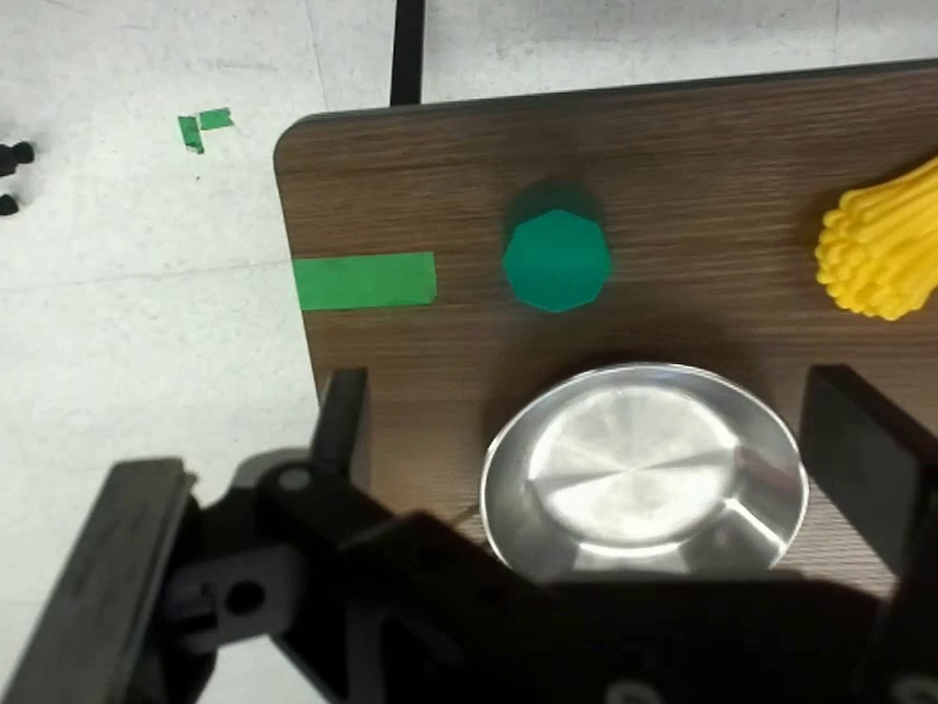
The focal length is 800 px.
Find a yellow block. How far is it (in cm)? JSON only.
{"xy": [915, 234], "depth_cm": 28.2}
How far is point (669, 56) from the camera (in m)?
0.940
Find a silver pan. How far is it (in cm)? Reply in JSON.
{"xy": [643, 465], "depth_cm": 35.8}
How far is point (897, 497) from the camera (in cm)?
12.9
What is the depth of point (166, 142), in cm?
105.6
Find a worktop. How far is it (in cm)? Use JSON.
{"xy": [710, 202], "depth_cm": 31.5}
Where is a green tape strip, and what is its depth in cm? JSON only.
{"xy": [365, 281], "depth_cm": 34.4}
